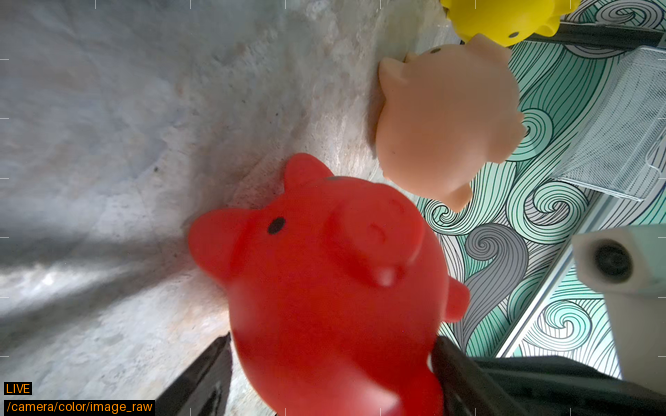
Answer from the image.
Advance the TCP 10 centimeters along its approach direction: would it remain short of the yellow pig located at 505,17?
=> Yes
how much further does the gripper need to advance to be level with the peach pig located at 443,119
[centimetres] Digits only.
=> 11.5
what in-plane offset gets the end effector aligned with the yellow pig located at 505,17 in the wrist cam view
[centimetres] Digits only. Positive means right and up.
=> +16.3, +14.1
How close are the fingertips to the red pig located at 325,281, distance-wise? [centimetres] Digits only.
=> 3.4
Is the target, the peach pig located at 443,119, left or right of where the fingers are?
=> right
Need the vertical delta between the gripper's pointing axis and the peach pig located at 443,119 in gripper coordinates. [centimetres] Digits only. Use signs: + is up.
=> +6.8
